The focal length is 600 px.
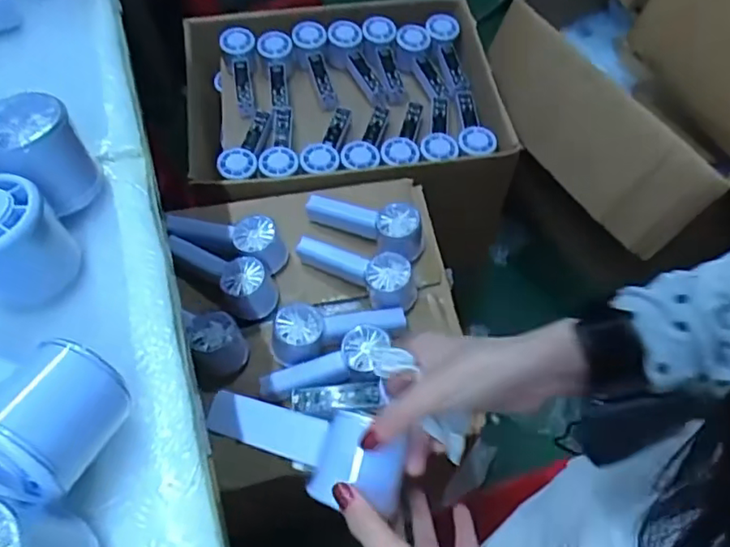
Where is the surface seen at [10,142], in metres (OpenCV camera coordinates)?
(-0.203, -0.076, 0.341)

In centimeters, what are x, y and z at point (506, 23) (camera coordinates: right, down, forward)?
(23.1, -40.8, 97.3)

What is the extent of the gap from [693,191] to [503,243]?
406 millimetres

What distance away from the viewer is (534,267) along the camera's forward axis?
124.6 cm

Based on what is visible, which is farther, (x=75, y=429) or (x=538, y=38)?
(x=538, y=38)

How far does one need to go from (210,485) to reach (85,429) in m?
0.07

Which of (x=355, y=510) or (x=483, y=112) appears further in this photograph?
(x=483, y=112)

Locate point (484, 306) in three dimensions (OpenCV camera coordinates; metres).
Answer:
(0.238, 0.066, 1.188)

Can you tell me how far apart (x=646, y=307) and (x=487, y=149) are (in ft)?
1.80

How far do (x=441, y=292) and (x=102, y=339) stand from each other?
1.505 ft

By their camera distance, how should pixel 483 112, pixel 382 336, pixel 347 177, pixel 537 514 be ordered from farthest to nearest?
pixel 483 112
pixel 347 177
pixel 382 336
pixel 537 514

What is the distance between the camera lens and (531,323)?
119.6 centimetres

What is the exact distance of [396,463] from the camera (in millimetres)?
367

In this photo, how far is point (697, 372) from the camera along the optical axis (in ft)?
1.16

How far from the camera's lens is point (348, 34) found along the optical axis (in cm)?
98.6

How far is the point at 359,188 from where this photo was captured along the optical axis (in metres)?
0.81

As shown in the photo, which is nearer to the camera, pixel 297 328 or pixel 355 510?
pixel 355 510

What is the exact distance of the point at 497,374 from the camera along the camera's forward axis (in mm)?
369

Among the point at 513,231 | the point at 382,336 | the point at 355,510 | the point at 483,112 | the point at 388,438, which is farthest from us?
the point at 513,231

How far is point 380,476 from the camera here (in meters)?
0.36

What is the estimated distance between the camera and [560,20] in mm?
1102

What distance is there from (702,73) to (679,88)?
3.6cm

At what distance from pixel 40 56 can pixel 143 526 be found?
381mm
